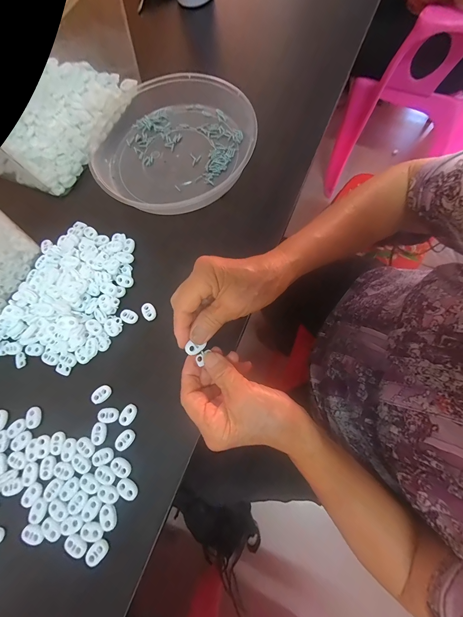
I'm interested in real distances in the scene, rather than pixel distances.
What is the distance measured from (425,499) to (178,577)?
935 mm

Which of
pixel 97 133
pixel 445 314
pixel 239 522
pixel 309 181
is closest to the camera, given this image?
pixel 445 314

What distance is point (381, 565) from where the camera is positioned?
0.795ft

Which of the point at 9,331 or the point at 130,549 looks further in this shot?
the point at 130,549

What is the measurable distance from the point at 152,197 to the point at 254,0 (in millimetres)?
571

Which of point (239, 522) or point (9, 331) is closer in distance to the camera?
point (9, 331)

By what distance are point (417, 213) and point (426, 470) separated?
0.24 meters

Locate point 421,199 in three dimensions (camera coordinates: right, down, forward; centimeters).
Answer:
(18.6, -10.7, 25.4)

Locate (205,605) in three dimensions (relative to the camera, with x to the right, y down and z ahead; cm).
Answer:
(-7.7, 89.8, 78.6)

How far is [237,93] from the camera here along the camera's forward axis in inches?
14.86

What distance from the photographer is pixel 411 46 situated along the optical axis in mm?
690

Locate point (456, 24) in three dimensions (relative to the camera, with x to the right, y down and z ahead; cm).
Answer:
(52.8, -66.5, 61.0)

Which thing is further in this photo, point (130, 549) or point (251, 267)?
point (130, 549)

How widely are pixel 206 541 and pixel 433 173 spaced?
103.9 cm

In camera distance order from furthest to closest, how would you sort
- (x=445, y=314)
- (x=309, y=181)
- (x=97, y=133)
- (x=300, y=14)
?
1. (x=309, y=181)
2. (x=300, y=14)
3. (x=97, y=133)
4. (x=445, y=314)

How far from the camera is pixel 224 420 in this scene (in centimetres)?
21.4

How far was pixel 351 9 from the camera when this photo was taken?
53.4 centimetres

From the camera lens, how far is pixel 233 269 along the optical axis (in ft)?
0.73

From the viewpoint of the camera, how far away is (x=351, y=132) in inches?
39.51

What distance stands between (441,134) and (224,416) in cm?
133.2

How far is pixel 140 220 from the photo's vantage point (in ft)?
1.18

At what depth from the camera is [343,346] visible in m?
0.35

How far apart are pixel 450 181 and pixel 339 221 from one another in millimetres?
93
